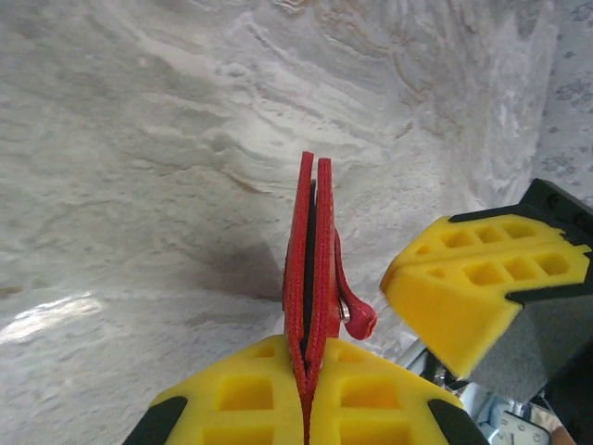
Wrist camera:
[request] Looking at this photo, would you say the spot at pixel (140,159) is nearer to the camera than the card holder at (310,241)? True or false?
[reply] false
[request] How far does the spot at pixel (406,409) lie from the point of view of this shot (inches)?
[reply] I'd estimate 2.3in.
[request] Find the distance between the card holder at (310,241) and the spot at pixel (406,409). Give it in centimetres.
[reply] Looks like 4.3cm.
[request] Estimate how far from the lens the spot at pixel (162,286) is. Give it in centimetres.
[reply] About 13.0cm from the camera.
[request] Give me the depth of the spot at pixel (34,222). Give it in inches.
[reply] 3.8in, roughly.
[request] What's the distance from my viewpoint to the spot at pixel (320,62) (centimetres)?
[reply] It's about 16.7cm away.
